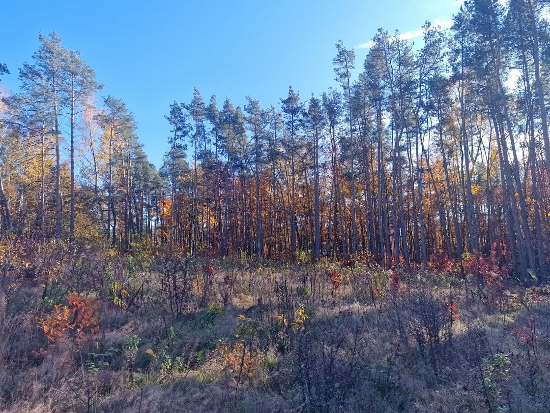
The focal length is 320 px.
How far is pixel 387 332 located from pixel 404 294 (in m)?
2.61

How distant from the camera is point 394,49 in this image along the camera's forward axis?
18065mm

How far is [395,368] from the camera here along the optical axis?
175 inches

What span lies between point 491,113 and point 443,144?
4885mm

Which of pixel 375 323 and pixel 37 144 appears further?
pixel 37 144

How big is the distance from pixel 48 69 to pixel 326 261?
61.5 ft

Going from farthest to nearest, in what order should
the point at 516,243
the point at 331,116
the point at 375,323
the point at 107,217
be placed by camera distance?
the point at 107,217
the point at 331,116
the point at 516,243
the point at 375,323

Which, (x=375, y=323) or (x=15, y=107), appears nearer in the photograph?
(x=375, y=323)

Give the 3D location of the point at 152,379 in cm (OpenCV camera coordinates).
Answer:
(-156, 220, 409)

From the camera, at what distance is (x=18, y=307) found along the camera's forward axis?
5.50 m

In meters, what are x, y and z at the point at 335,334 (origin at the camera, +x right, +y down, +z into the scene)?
(1.04, 2.20, 5.48)

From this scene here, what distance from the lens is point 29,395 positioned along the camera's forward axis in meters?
3.45

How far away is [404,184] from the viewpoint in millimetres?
26216

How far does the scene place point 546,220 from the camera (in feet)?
65.6

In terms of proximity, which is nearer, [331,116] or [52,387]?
[52,387]

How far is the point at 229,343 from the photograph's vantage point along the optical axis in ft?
16.4

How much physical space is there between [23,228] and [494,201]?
3219 centimetres

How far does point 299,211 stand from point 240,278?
23.3 meters

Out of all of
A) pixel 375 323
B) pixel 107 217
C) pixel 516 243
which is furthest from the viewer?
pixel 107 217

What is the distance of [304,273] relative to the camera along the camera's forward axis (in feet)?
33.4

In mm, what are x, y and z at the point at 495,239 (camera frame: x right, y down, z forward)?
(19452, 2905, 27961)

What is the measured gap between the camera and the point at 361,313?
7086mm

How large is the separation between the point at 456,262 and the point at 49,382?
17242 mm
